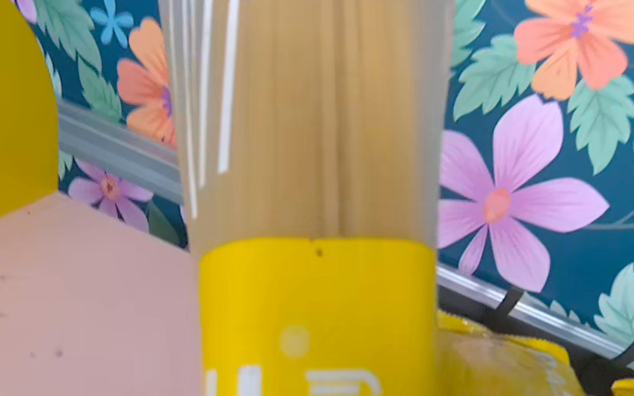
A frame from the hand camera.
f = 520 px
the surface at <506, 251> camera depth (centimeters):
38.0
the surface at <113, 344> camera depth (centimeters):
22.9
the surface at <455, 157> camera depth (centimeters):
37.0
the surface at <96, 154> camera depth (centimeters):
44.8
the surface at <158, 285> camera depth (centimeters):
27.3
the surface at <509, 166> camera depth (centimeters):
36.0
